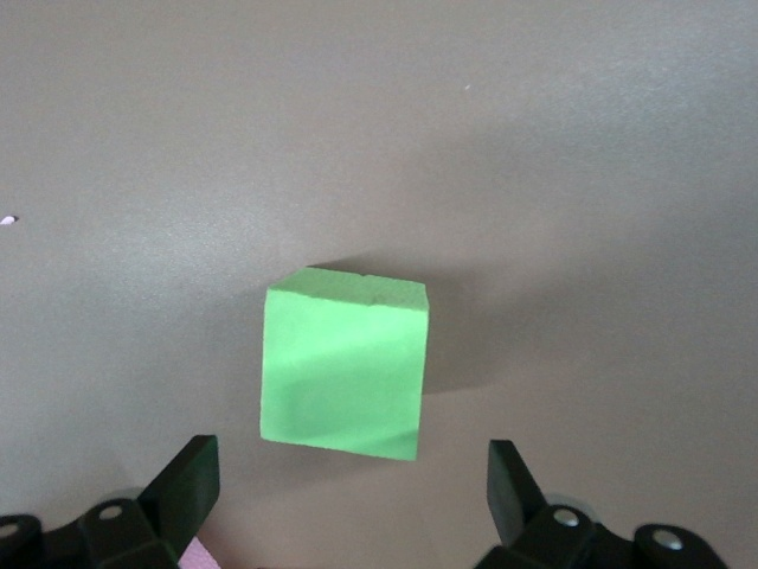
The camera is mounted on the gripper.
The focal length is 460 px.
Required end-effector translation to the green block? 0.00 meters left; 0.03 meters up; 0.01 meters forward
